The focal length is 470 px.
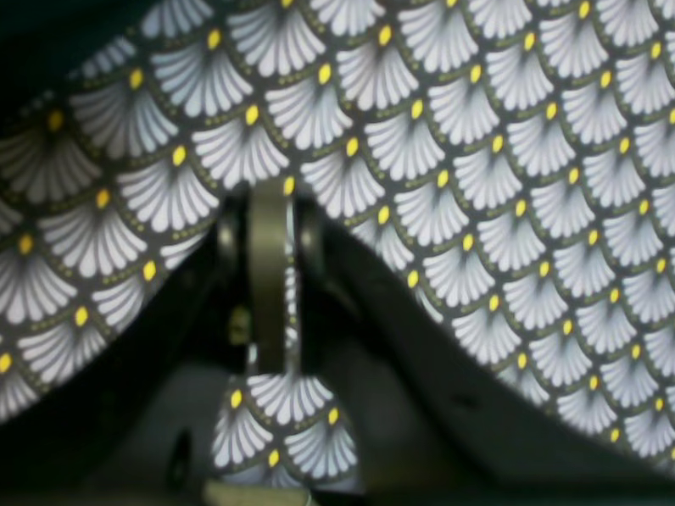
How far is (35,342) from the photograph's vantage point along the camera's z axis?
0.473 ft

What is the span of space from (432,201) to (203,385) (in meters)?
0.131

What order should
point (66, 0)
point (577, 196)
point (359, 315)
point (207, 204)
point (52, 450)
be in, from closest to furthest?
1. point (52, 450)
2. point (359, 315)
3. point (66, 0)
4. point (207, 204)
5. point (577, 196)

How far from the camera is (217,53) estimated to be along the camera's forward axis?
15.0 cm

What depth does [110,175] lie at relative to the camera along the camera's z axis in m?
0.144

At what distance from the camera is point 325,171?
168 mm

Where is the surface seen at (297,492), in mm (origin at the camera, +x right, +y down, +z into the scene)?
(-17, 95, 186)

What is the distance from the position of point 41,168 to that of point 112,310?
5.2 cm

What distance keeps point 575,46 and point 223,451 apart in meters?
0.211

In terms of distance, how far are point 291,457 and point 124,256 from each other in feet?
0.331

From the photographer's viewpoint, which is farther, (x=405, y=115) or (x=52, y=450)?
(x=405, y=115)

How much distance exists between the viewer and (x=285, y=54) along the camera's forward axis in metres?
0.156

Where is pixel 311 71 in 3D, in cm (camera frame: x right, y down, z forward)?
(-0.9, -6.3, 16.0)

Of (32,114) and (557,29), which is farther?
(557,29)

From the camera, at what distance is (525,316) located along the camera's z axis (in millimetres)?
211

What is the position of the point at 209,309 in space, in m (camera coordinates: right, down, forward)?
(-0.022, 0.010, 0.077)

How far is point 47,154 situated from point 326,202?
94 millimetres

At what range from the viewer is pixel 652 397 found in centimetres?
24.4

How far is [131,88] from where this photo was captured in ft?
0.466

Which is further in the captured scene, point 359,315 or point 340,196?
point 340,196

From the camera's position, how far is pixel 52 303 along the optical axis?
144 millimetres

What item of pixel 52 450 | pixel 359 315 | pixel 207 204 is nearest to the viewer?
pixel 52 450

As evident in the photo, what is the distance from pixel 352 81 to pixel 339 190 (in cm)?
3.9
